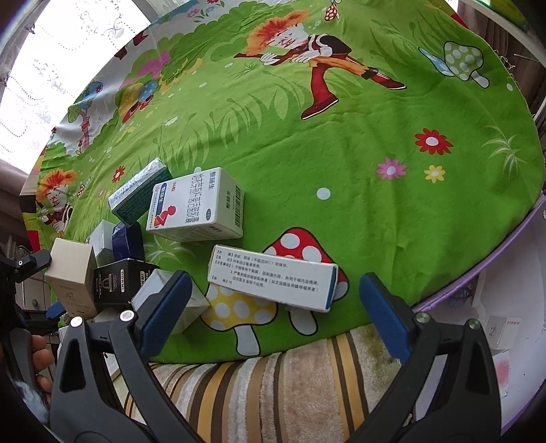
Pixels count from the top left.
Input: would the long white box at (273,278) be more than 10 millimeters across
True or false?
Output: true
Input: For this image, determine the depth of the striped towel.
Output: 86 millimeters.
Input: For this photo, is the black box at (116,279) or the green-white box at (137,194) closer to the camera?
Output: The black box, I think.
